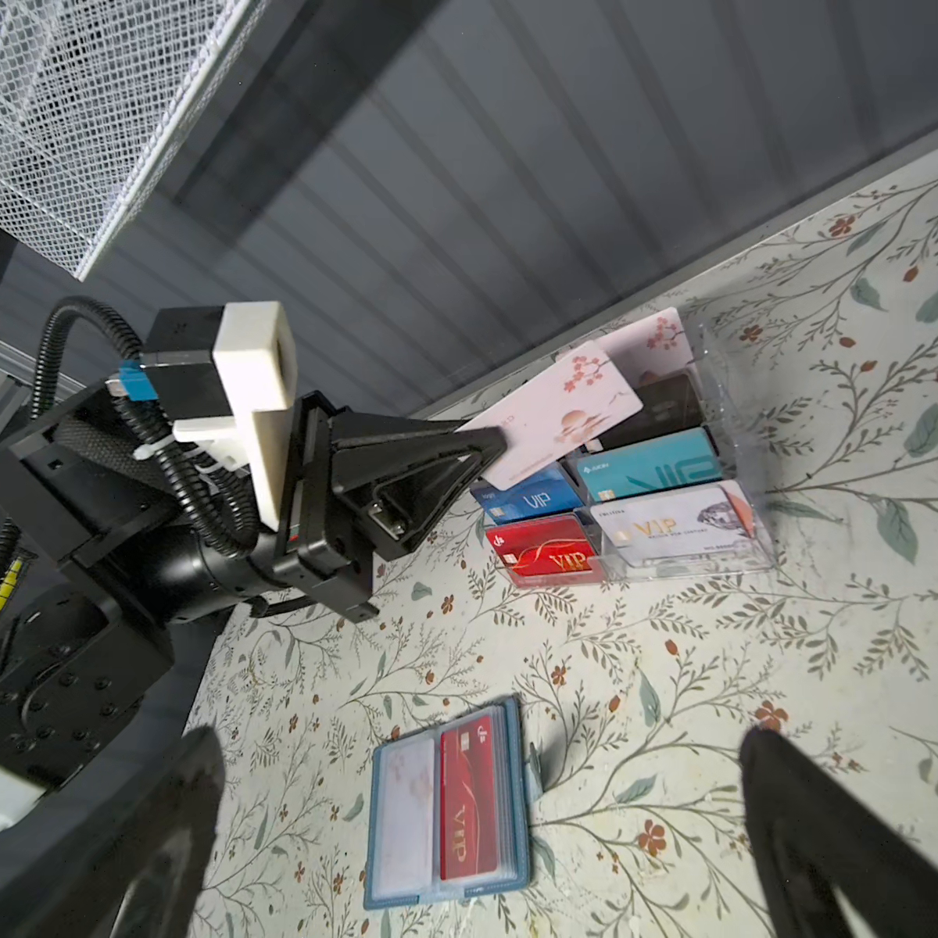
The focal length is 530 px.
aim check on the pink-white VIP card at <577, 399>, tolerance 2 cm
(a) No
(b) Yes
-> (a)
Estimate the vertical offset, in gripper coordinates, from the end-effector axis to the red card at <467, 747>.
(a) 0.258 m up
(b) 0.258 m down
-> (b)
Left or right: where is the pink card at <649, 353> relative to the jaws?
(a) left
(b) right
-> (b)
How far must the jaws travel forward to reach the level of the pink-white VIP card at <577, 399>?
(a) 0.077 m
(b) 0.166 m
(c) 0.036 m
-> (b)
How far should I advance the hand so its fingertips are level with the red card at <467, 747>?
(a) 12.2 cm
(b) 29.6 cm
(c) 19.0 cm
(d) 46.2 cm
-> (c)
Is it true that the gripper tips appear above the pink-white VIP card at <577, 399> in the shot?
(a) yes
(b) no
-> (b)
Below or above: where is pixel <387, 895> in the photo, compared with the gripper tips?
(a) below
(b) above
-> (a)
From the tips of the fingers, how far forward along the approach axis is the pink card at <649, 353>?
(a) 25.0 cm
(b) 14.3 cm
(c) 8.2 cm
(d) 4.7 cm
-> (a)
